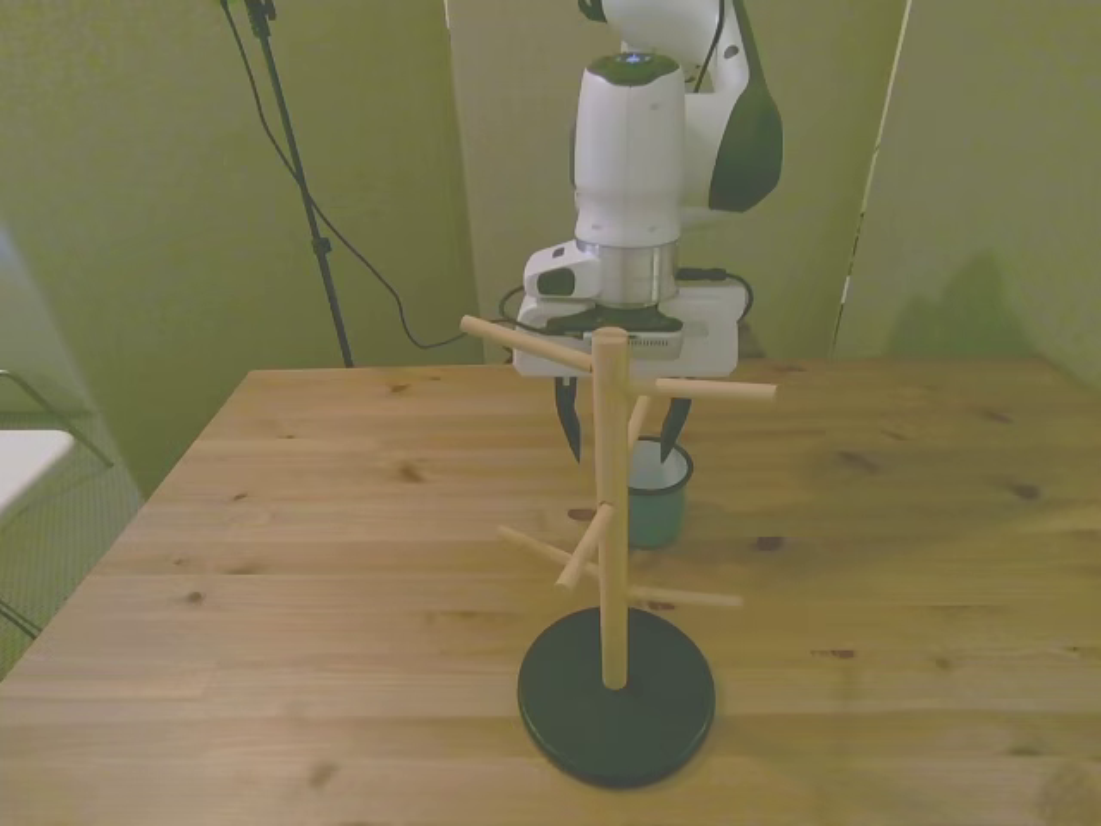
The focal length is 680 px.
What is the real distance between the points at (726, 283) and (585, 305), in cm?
12.2
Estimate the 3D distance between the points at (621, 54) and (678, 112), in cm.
6.8
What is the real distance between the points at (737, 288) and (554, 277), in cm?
15.8
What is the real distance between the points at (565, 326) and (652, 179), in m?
0.145
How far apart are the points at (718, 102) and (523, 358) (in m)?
0.269
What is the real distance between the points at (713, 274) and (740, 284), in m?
0.026
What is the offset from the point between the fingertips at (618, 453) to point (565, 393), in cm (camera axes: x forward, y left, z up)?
-4.2, 5.4, 5.8
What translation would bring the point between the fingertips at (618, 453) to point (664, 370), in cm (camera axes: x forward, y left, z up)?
-6.5, -3.5, 7.7
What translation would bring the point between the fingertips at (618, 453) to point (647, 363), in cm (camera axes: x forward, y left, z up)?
-6.8, -1.9, 8.3
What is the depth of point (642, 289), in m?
0.543
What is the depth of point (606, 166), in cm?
50.0
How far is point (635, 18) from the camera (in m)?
0.680
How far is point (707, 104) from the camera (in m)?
0.564
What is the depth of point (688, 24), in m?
0.657
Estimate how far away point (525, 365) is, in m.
0.607
